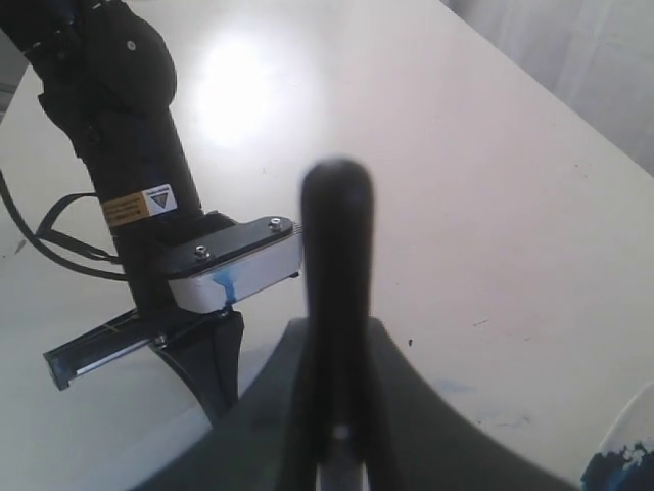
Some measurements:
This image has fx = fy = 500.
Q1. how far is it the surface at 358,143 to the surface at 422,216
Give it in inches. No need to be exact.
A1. That's roughly 6 inches.

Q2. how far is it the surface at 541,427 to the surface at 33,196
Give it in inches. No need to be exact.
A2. That's roughly 20 inches.

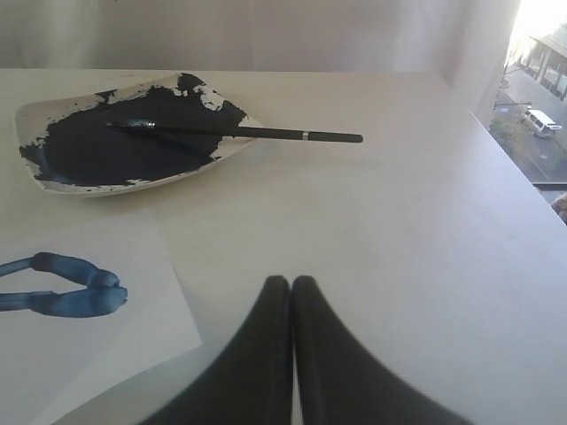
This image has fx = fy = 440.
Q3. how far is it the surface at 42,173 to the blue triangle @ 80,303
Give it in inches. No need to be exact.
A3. That's roughly 7 inches.

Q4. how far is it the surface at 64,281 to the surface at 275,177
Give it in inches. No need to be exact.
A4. That's roughly 9 inches.

